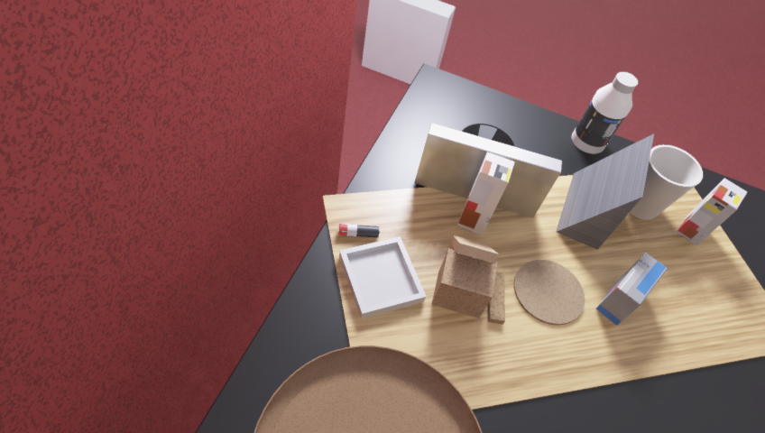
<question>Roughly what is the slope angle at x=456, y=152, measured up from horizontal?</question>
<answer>90 degrees</answer>
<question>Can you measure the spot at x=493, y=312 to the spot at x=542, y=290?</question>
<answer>0.077 meters</answer>
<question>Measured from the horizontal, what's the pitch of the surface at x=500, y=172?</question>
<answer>0 degrees</answer>
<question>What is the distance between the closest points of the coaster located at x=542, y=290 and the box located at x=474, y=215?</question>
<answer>0.064 meters</answer>
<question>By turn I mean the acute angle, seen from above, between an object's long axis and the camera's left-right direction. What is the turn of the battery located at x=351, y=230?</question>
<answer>1 degree</answer>
